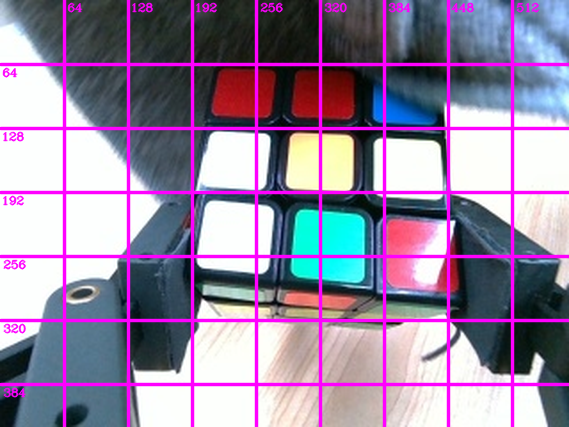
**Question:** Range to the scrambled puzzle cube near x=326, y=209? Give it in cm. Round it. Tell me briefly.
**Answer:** Approximately 9 cm.

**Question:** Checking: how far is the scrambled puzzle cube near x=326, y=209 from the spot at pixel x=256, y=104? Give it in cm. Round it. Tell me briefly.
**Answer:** Somewhere around 3 cm.

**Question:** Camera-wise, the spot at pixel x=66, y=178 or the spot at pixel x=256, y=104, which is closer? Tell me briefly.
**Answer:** The spot at pixel x=256, y=104 is closer to the camera.

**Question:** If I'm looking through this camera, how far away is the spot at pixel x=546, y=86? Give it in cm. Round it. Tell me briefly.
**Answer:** 8 cm from the camera.

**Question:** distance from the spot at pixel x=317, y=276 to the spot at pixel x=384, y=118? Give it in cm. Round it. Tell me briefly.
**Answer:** Close to 4 cm.

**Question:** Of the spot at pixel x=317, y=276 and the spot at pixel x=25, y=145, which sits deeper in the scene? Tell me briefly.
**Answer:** The spot at pixel x=25, y=145 sits farther back.

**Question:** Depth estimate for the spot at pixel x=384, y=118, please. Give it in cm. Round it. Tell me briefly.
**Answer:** Approximately 9 cm.

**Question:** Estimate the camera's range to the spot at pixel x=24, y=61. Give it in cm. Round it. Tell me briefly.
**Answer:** 37 cm.

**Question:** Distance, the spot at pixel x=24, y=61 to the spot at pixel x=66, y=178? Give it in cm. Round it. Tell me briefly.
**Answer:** Around 22 cm.

